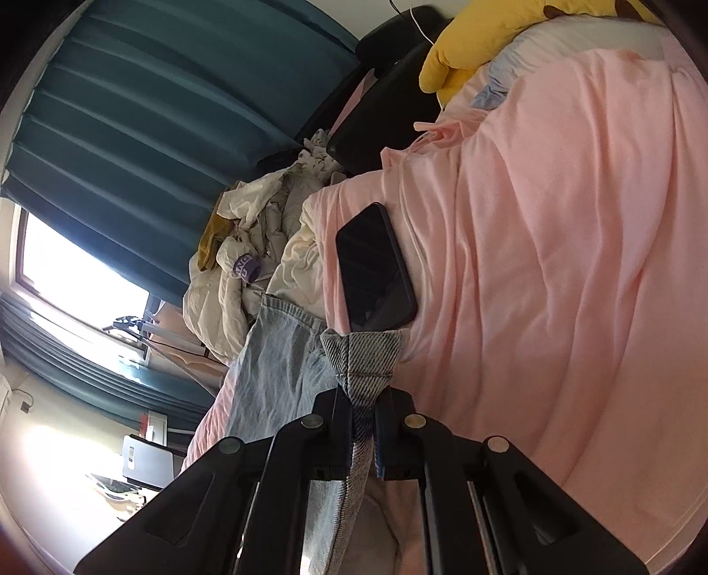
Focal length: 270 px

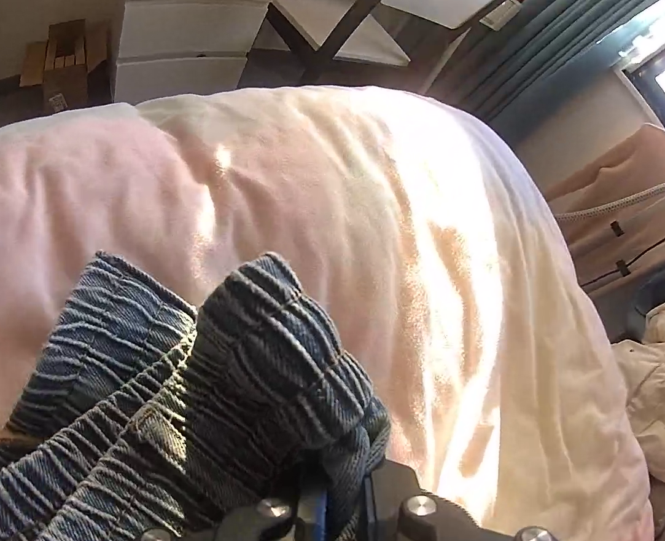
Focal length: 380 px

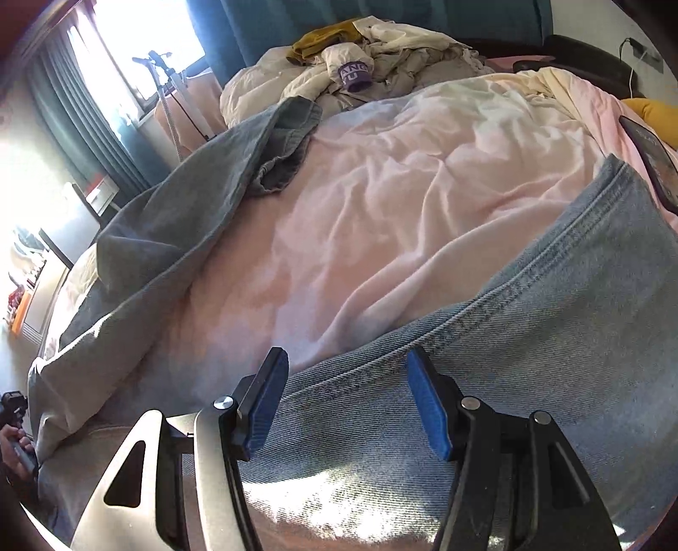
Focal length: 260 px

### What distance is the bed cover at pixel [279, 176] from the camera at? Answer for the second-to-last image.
Approx. 6.1 in

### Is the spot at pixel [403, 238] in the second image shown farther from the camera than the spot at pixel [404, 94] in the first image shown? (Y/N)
N

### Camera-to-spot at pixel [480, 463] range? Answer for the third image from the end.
Approx. 2.4 in

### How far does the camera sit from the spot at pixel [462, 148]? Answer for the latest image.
Approx. 7.5 in

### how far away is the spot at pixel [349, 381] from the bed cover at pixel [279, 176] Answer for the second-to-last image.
Approx. 3.9 in

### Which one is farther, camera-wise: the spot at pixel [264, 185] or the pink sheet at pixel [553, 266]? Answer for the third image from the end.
The spot at pixel [264, 185]

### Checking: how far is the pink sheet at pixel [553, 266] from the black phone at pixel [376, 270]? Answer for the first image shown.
Approx. 6.4 in

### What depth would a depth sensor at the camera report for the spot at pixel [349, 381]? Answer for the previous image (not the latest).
Approx. 3.4 in

